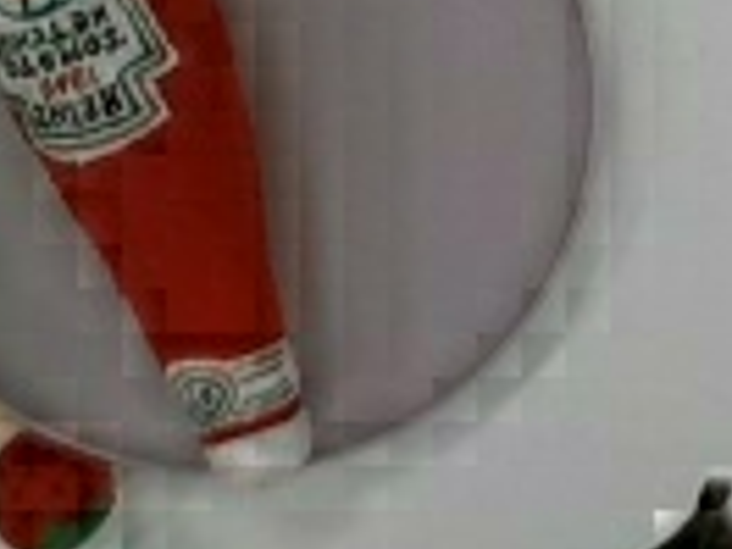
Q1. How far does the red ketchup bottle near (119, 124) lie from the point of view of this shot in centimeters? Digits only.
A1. 49.9

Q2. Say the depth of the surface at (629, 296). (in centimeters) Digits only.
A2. 55.9

